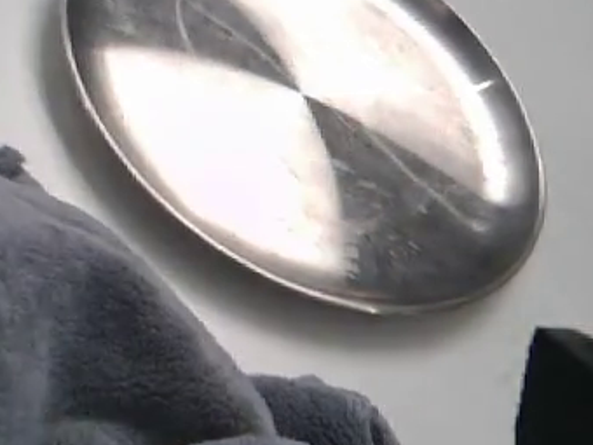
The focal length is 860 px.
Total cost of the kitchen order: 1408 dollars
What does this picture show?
A shiny round metal plate lies on a white surface beside a bunched-up dark grey fuzzy cloth, with part of a black object at the right edge.

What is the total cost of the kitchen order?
1408 dollars

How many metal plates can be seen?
One

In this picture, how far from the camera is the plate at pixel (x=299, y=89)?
Somewhere near 17.3 in.

